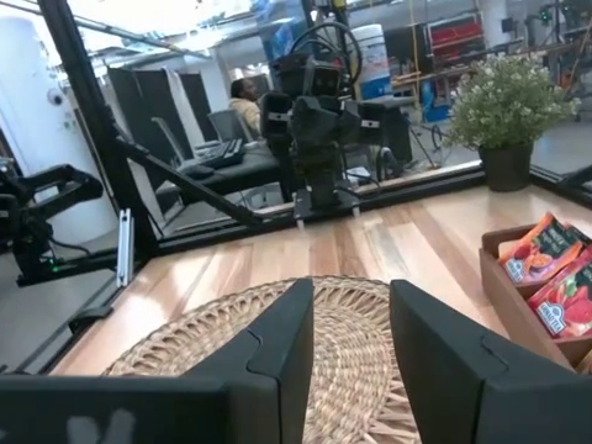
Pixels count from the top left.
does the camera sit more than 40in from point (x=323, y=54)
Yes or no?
No.

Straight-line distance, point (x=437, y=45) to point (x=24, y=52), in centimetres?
Approx. 384.3cm.

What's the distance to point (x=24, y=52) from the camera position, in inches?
Approx. 136.4in.

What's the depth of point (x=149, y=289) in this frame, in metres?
Approx. 0.644m.

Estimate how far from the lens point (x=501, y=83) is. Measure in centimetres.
Approx. 58.1cm.

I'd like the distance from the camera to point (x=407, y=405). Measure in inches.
Approx. 11.6in.

